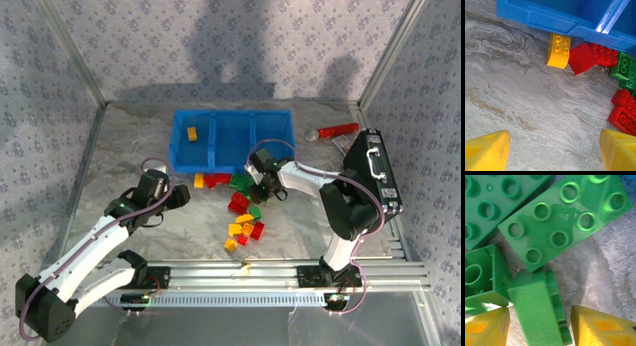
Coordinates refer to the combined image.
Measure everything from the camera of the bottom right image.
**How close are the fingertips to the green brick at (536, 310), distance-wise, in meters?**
0.025m

